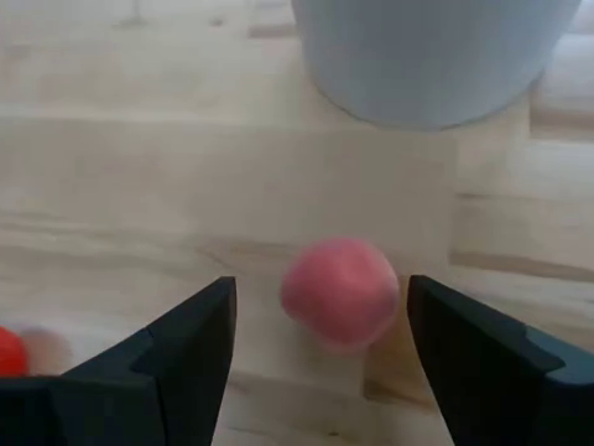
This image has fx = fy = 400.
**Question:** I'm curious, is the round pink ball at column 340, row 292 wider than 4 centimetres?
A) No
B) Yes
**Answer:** A

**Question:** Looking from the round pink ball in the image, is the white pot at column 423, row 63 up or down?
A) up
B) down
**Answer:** A

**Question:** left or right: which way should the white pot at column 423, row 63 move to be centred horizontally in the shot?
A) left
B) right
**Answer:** A

